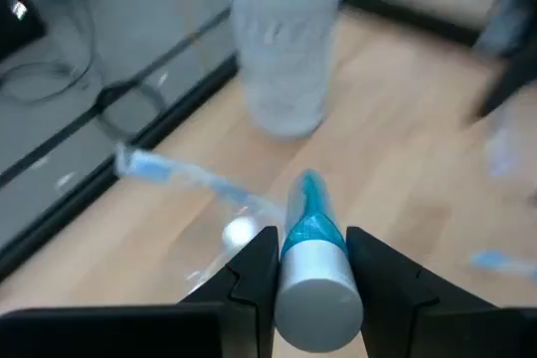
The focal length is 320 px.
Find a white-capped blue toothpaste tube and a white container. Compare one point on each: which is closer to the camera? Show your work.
White-capped blue toothpaste tube: at (317, 301), depth ~ 7.6 cm
White container: at (282, 28), depth ~ 28.3 cm
Compare the depths: 7.6 < 28.3
Closer to the camera: white-capped blue toothpaste tube
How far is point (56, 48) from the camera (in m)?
1.902
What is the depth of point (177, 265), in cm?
32.8
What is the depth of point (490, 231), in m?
0.344
